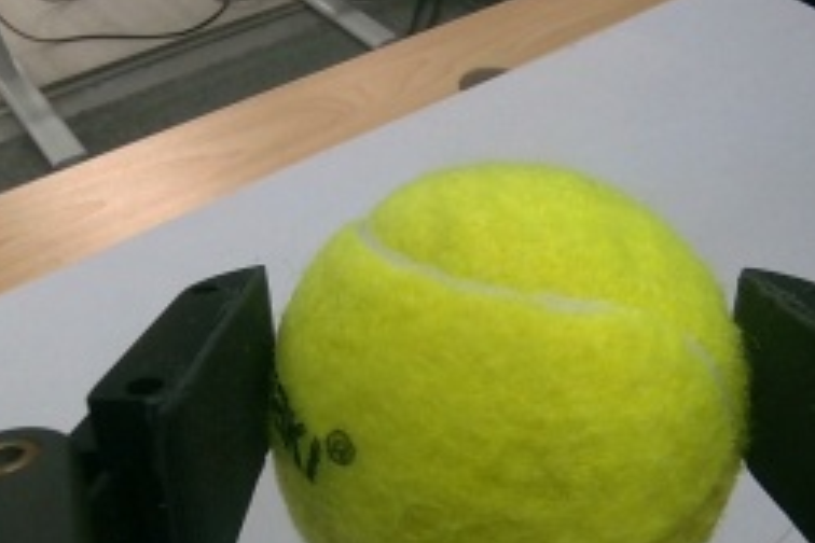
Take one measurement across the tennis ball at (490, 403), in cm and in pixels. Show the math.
True span ~ 5.2 cm
Opposite edges: (277, 384), (741, 426)
Span in the image = sqrt((741 - 277)**2 + (426 - 384)**2) = 466 px
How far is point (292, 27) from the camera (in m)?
1.800
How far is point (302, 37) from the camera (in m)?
1.774
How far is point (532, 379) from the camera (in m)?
0.066
